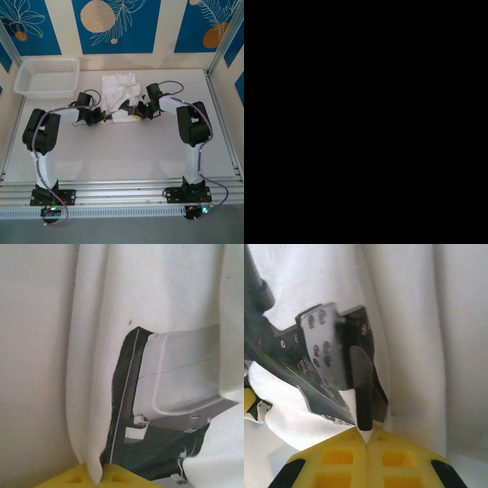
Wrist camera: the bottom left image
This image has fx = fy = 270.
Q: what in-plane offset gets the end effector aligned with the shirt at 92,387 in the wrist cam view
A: left by 0 cm, up by 3 cm
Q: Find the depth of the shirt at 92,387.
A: 8 cm
